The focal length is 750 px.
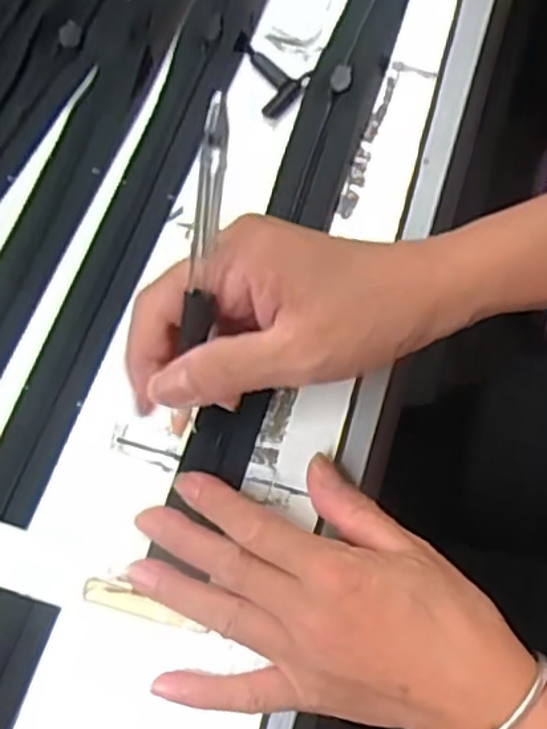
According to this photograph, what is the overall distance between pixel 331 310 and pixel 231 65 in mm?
192

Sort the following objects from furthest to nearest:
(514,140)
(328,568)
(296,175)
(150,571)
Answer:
(514,140) → (296,175) → (150,571) → (328,568)

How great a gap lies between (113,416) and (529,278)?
0.655 ft

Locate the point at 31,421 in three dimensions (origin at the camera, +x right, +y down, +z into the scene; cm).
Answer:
(-11.3, 3.0, 37.2)

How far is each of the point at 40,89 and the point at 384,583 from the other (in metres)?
0.306

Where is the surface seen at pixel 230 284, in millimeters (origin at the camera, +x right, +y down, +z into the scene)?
(-15, -28, 293)

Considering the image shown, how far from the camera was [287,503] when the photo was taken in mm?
338

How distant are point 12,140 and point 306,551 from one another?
0.857 feet

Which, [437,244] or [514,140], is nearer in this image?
[437,244]

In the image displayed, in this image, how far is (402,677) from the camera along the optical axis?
0.921ft

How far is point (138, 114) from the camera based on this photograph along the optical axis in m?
0.417

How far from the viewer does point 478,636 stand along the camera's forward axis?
27.9 cm

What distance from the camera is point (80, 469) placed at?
1.182ft

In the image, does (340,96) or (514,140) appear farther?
(514,140)

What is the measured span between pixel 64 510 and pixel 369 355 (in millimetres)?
161

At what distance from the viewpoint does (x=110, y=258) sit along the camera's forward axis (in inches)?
15.54

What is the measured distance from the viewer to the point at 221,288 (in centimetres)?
29.5

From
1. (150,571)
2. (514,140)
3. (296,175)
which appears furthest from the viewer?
(514,140)

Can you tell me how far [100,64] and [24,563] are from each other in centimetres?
25.8

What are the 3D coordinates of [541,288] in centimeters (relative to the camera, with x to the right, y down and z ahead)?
(11.7, -3.2, 32.5)

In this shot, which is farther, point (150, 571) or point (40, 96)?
point (40, 96)

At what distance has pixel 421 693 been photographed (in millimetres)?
280

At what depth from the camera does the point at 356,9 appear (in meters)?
0.421
